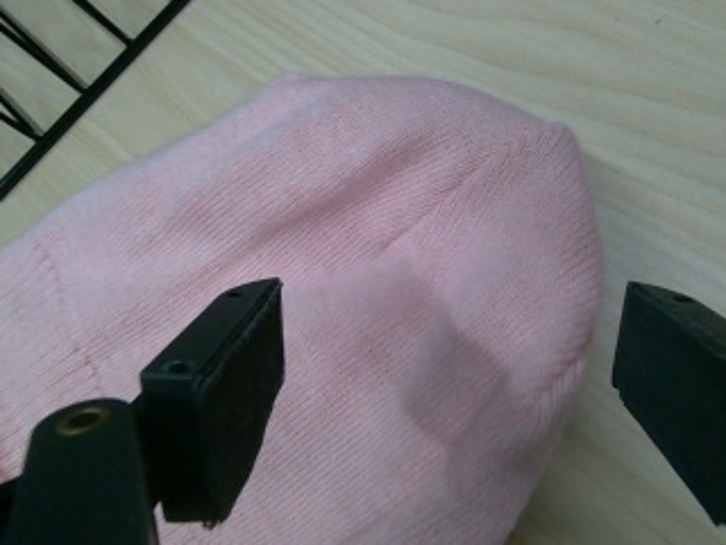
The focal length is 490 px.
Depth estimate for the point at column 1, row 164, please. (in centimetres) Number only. 25.5
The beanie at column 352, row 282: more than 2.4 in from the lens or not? yep
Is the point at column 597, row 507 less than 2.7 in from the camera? nope
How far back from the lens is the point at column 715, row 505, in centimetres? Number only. 6.6
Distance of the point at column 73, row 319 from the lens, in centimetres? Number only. 17.1
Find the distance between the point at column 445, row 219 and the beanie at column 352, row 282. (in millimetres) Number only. 34
